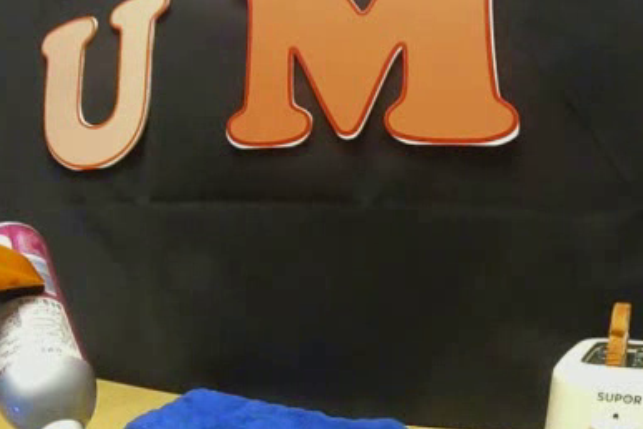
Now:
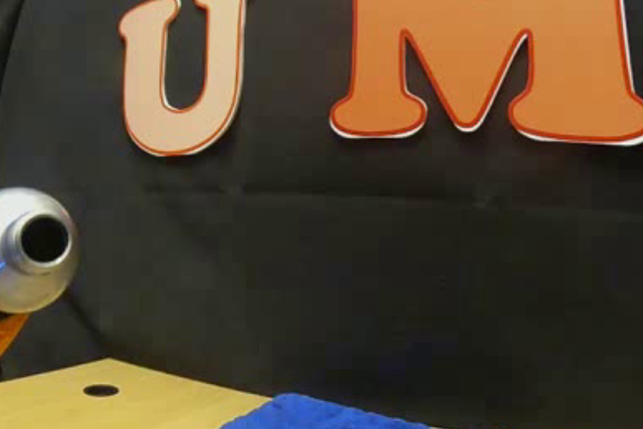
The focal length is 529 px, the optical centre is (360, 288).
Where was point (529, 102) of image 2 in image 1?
[403, 109]
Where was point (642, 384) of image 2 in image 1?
[521, 370]
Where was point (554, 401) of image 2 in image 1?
[437, 386]
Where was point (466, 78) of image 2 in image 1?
[347, 90]
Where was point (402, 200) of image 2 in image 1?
[290, 204]
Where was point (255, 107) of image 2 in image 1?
[161, 121]
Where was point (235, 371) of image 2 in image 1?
[149, 370]
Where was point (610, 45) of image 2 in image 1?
[478, 53]
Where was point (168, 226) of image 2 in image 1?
[84, 236]
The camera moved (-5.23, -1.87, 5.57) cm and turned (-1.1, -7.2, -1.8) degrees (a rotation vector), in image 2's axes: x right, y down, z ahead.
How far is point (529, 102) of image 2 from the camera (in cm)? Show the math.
Same point in image 1: (403, 109)
Lens distortion: too large to triangulate
Estimated depth ≈ 53.5 cm
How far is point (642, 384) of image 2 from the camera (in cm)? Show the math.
Same point in image 1: (521, 370)
Lens distortion: too large to triangulate
Estimated depth ≈ 54.8 cm
